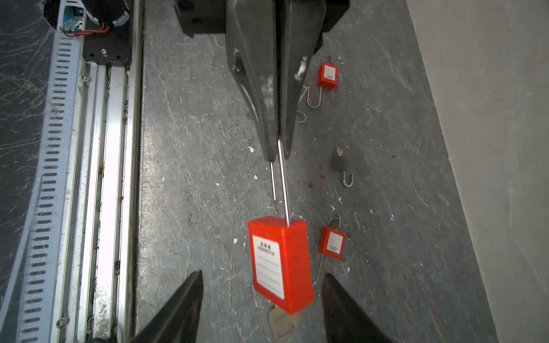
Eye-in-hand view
How far off is the red padlock at pixel x=280, y=264 from whoever took this picture? No need to be exact.
Roughly 0.11 m.
Range to the brass key at pixel x=280, y=322? No need to be exact.
Roughly 0.33 m.
What's nearer the camera in this picture, pixel x=35, y=330 or pixel x=103, y=85?
Pixel x=35, y=330.
Where along the depth axis is pixel x=393, y=100, counting from the camera? No need to be exact.
Roughly 0.49 m.
Find the distance between pixel x=224, y=302 and the camera. No need to be exact.
Roughly 0.31 m.
Depth estimate for pixel x=87, y=99, please. No need to be exact.
Roughly 0.33 m.
Depth of pixel x=181, y=228 from the viewer? No need to be exact.
Roughly 0.32 m.
the camera and pixel x=318, y=248 less than 0.2 m apart? Answer yes or no.
No.
